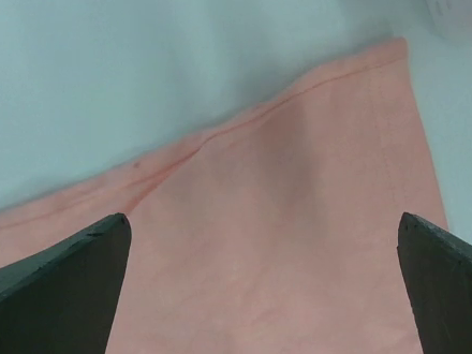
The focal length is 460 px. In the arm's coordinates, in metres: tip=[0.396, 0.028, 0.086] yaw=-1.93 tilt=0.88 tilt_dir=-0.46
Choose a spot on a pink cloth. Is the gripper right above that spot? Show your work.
Pink cloth: pixel (264, 335)
Going straight down, the gripper lands at: (245, 204)
Gap right in the image ≈ 0.009 m
Gap up in the image ≈ -0.065 m
Image right, in the arm's axes = (cos(yaw), sin(yaw)) = (cos(-1.93), sin(-1.93)) = (-0.352, -0.936)
Image up, in the arm's axes = (-sin(yaw), cos(yaw)) = (0.936, -0.352)
Move = gap right · image right + gap up · image up = 0.009 · (-0.352, -0.936) + (-0.065) · (0.936, -0.352) = (-0.064, 0.014) m
New position = tip + move = (0.396, 0.028) + (-0.064, 0.014) = (0.332, 0.042) m
Distance to move = √((-0.064)² + 0.014²) = 0.066 m
Lined up (within 0.02 m)? 0.066 ≥ 0.02, so no
